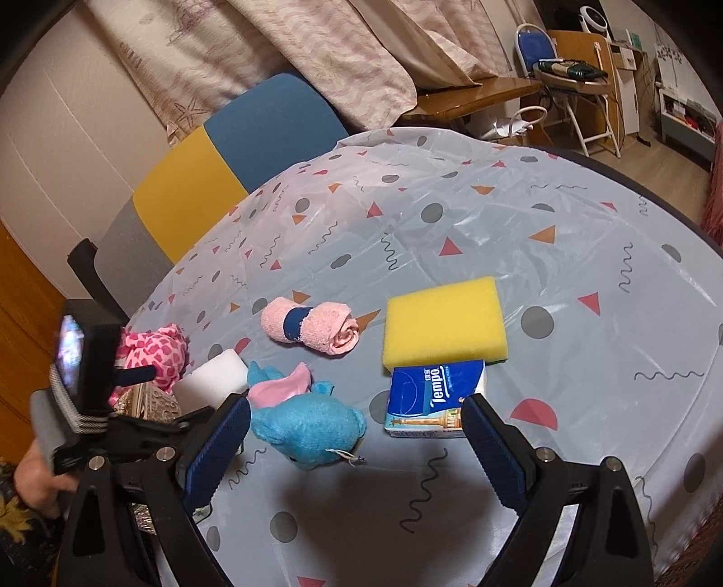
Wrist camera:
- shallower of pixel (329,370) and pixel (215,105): Pixel (329,370).
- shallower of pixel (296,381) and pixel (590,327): Pixel (590,327).
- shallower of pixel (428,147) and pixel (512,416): Pixel (512,416).
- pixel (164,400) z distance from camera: 28 cm.
